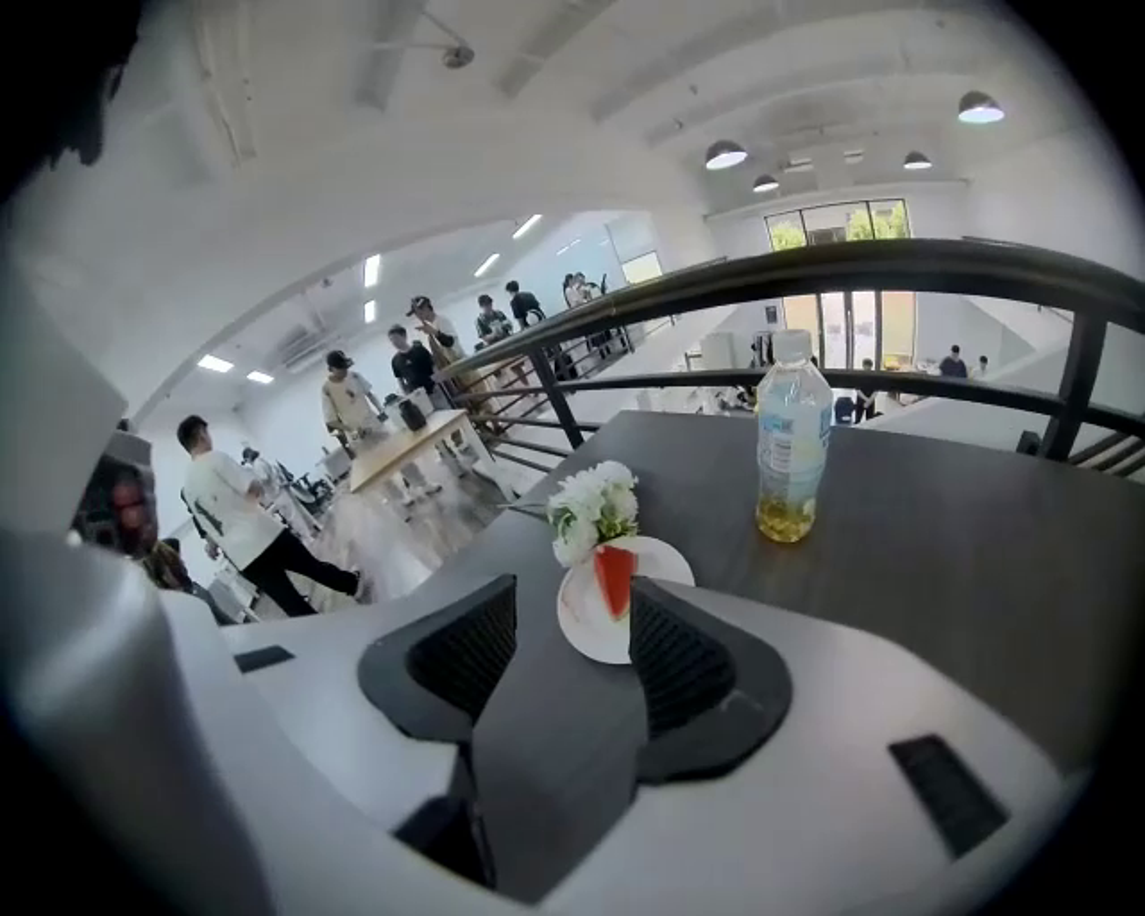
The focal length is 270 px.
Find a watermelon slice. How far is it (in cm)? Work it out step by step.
Position in the image: (616, 578)
Edge pixels: (615, 548), (615, 618)
Size in pixels = 618 − 548 = 70 px
Actual size ≈ 7.3 cm
Depth = focal length × actual size / size in pixels = 270 × 7.3 / 70 = 28.2 cm
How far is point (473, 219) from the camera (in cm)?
202.2
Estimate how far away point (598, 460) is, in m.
0.52
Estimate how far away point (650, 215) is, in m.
3.80
